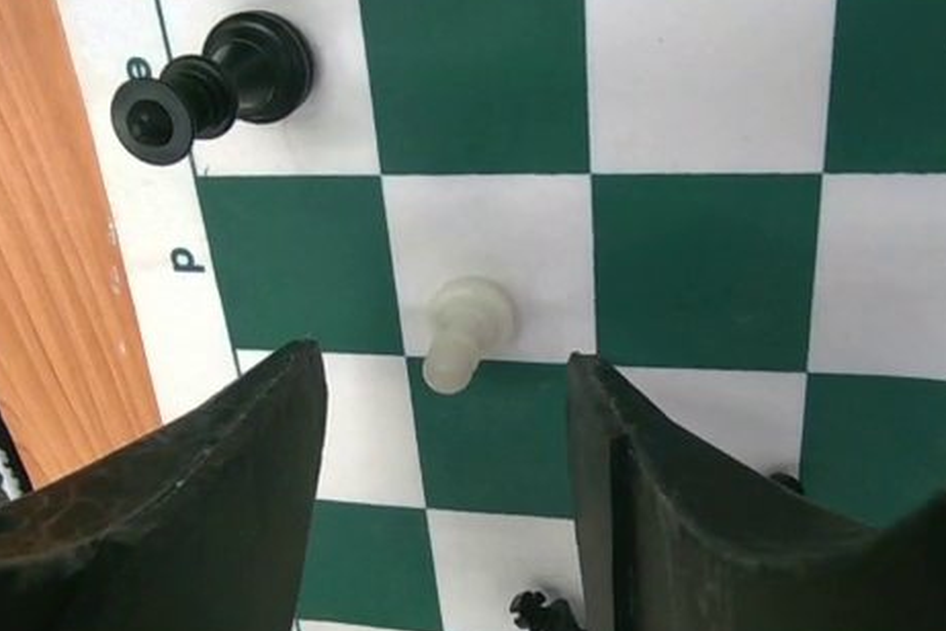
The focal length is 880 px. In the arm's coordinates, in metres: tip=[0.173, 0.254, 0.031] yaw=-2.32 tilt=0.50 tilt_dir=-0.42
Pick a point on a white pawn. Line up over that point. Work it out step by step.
White pawn: pixel (469, 306)
Going straight down, the gripper lands at: (454, 337)
Error right in the picture ≈ 0.002 m
Error up in the picture ≈ 0.005 m
Picture right, in the arm's axes = (cos(yaw), sin(yaw)) = (cos(-2.32), sin(-2.32)) = (-0.681, -0.732)
Picture up, in the arm's axes = (-sin(yaw), cos(yaw)) = (0.732, -0.681)
Move = error right × picture right + error up × picture up = 0.002 × (-0.681, -0.732) + 0.005 × (0.732, -0.681) = (0.002, -0.005) m
Goal = tip + move = (0.173, 0.254) + (0.002, -0.005) = (0.175, 0.249) m
Length of the move = √(0.002² + (-0.005)²) = 0.005 m
Lined up to begin with (within 0.02 m)? 0.005 < 0.02, so yes
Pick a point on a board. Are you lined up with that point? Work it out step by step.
Board: pixel (850, 91)
Going straight down, the gripper lands at: (454, 337)
Error right in the picture ≈ 0.063 m
Error up in the picture ≈ 0.046 m
Picture right, in the arm's axes = (cos(yaw), sin(yaw)) = (cos(-2.32), sin(-2.32)) = (-0.681, -0.732)
Picture up, in the arm's axes = (-sin(yaw), cos(yaw)) = (0.732, -0.681)
Move = error right × picture right + error up × picture up = 0.063 × (-0.681, -0.732) + 0.046 × (0.732, -0.681) = (-0.009, -0.077) m
Goal = tip + move = (0.173, 0.254) + (-0.009, -0.077) = (0.164, 0.177) m
Length of the move = √((-0.009)² + (-0.077)²) = 0.078 m
Lined up (within 0.02 m)? 0.078 ≥ 0.02, so no
